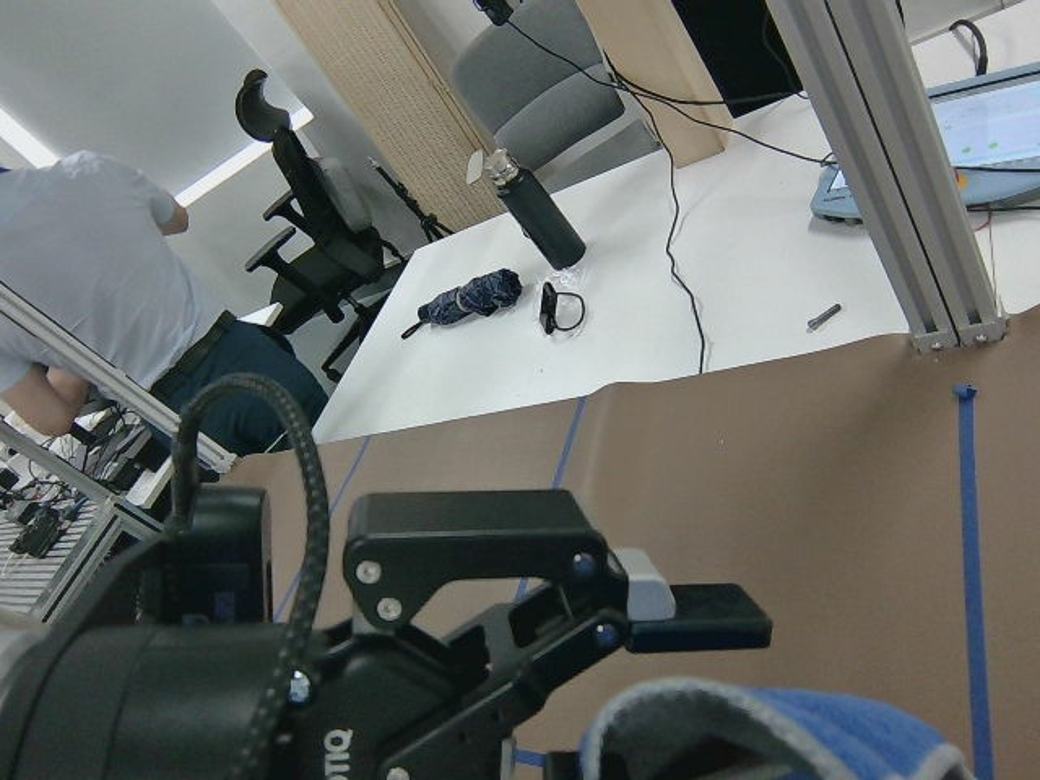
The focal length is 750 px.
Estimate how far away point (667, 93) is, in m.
1.21
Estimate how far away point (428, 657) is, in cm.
21.2
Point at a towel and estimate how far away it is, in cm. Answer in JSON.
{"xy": [712, 730], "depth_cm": 18.4}
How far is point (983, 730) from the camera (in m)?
0.45
